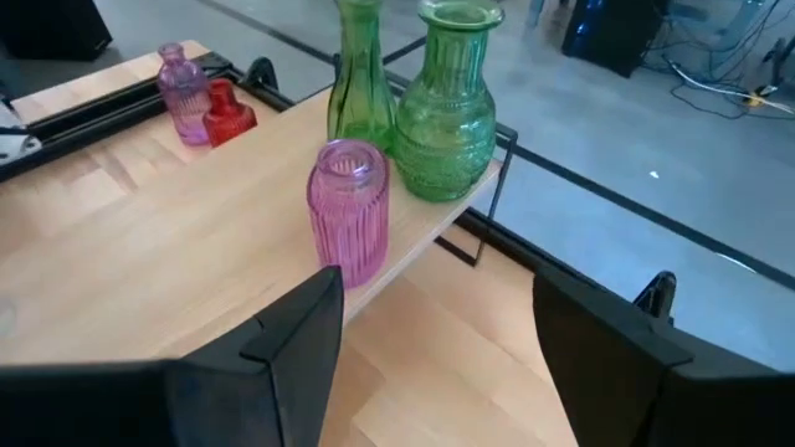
> If the robot grabbed the ribbed red vase near <230, 118> when it meant to grab the green vase near <445, 122>, did it err to the right or left?
left
> Which direction, as seen by the camera, would carry the ribbed red vase near <230, 118> toward the green vase near <445, 122> rather than away from it: right or left?
right
> If the two were slid sideways, each keeping its distance from the camera, until they overlapped in the picture, which of the ribbed red vase near <230, 118> or the ribbed pink vase near <349, 178> would be partly hidden?
the ribbed red vase
